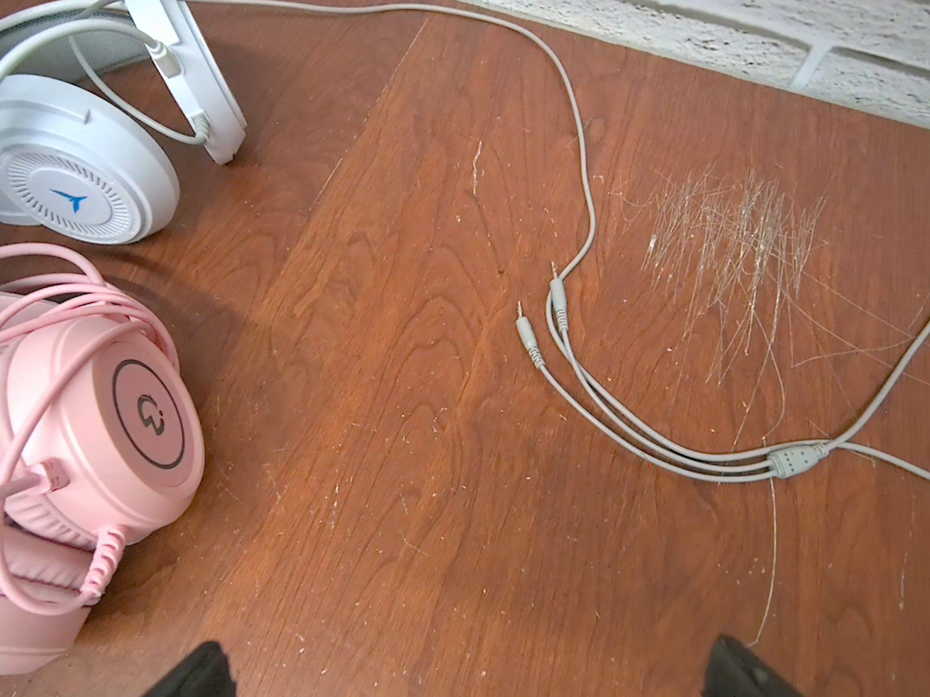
<question>Pushing the white headphones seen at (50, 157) leftward: does that bring it nearer the image centre?</question>
<answer>no</answer>
<question>If the white headphones slid straight toward the gripper, which way would it move across this image, right or left?</question>
<answer>right</answer>
